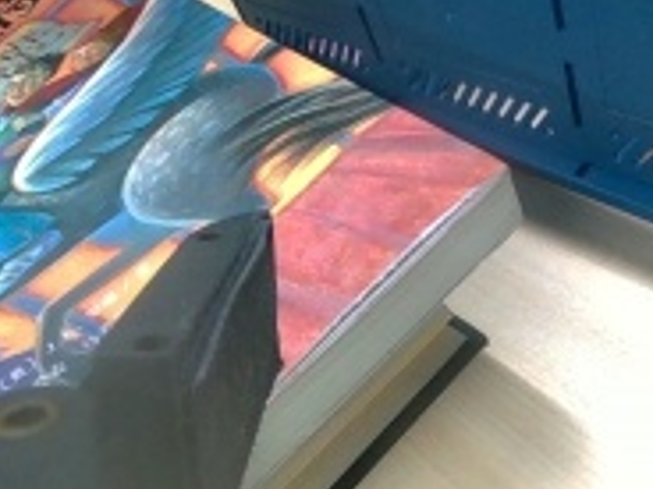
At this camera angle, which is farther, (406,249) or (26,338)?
(26,338)

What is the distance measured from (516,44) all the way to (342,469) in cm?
11.9

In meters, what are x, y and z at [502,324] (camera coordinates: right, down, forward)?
(0.050, 0.022, 0.213)

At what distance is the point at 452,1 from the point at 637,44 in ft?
0.191

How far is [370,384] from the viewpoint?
170 millimetres

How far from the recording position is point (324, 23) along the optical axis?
10.87 inches

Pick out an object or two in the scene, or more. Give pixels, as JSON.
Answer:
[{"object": "darker book", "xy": [381, 416]}]

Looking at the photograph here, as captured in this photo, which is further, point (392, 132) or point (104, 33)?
point (104, 33)

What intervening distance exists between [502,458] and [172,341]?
0.138 metres

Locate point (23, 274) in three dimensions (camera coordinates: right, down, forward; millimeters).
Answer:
(-70, 7, 190)

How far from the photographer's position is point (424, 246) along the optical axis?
0.146 m

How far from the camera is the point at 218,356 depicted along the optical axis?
3.05 inches

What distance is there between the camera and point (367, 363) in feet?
0.506

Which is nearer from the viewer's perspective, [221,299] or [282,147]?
[221,299]

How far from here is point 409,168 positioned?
0.521ft

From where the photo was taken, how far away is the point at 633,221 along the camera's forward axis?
0.711 feet

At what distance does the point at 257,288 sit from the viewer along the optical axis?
92mm
